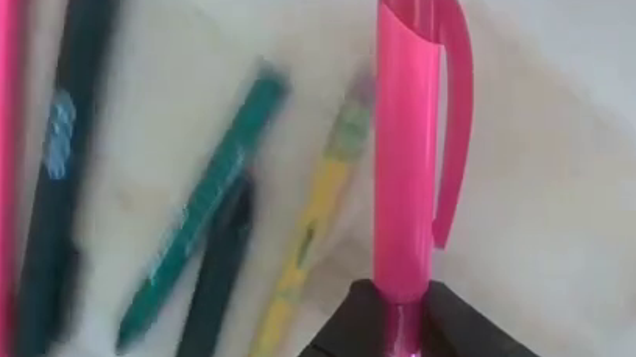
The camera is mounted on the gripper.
**Question:** Looking through the gripper camera, what's the vertical distance between the gripper's aim line and the green marker at 197,211, in centimetres? Digits only. Use signs: + is up.
**Answer:** +1.0

**Question:** Where is the green marker at 197,211 left-right relative to the gripper fingers, and how far, in centimetres? Digits only. Positive means right.
**Answer:** -5.0

**Question:** How much approach distance remains between the fingertips and the green marker at 197,211, in centimetres? Digits only.
**Answer:** 2.9

